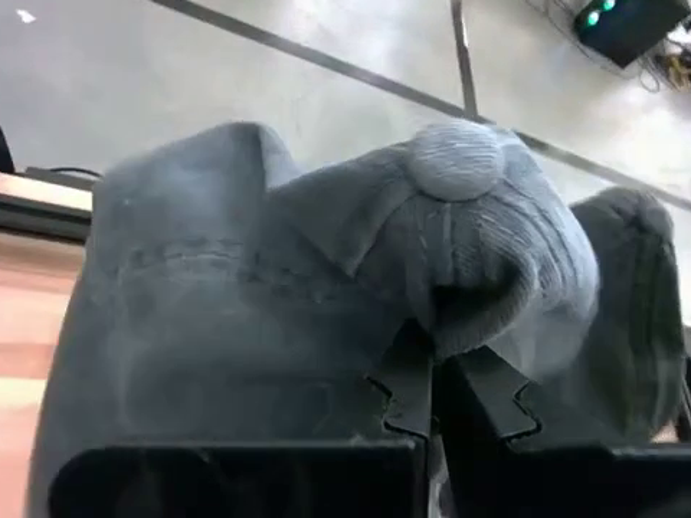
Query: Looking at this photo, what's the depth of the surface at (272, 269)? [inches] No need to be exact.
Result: 4 in
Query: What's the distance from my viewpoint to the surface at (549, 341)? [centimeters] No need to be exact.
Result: 9 cm
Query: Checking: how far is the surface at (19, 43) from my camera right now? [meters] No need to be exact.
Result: 1.37 m
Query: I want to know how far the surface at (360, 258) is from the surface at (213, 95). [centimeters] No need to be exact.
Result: 165 cm
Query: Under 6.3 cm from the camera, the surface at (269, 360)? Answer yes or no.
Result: No
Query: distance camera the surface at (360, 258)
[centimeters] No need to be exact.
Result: 10 cm
